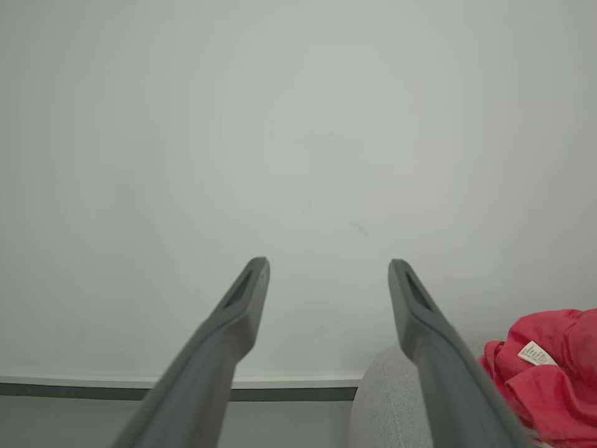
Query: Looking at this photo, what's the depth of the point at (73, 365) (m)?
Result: 0.761
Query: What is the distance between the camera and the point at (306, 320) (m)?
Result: 0.671
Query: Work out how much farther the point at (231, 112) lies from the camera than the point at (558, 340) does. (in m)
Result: 0.328
